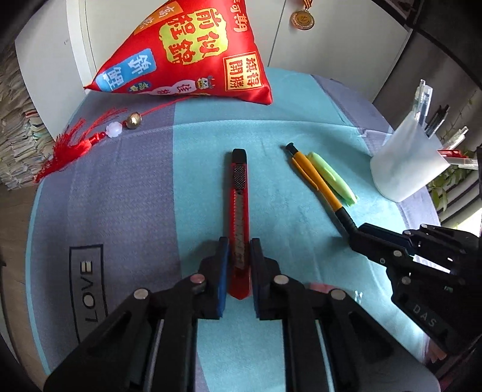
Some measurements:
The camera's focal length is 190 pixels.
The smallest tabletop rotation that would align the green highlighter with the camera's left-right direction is 48°.
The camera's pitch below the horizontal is 61°.
